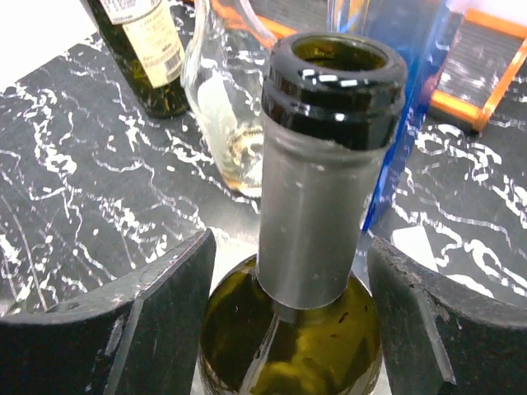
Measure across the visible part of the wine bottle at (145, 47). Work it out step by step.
Actual size ≈ 7.1 cm
Opposite edges: (117, 64), (176, 31)
Apparent size = √((176 - 117)² + (64 - 31)²) = 68 px
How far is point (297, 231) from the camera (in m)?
0.087
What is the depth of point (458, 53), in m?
0.474
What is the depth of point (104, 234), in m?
0.369
